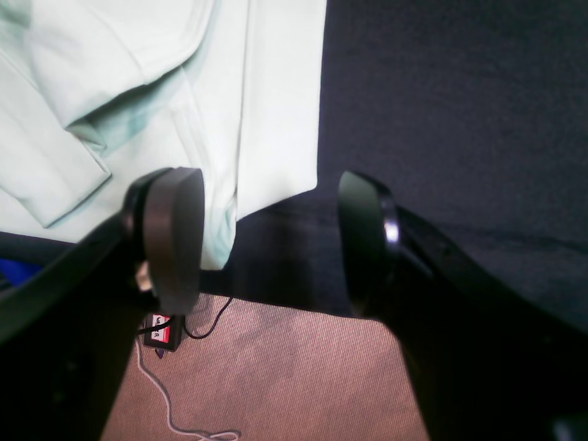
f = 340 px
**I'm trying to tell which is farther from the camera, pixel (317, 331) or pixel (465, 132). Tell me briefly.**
Between pixel (317, 331) and pixel (465, 132), the one lying at greater depth is pixel (317, 331).

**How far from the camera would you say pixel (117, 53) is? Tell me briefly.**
Relative to the camera, pixel (117, 53) sits at a depth of 14.2 cm.

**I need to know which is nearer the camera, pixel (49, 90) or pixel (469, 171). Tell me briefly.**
Looking at pixel (49, 90) and pixel (469, 171), the camera sits closer to pixel (49, 90).

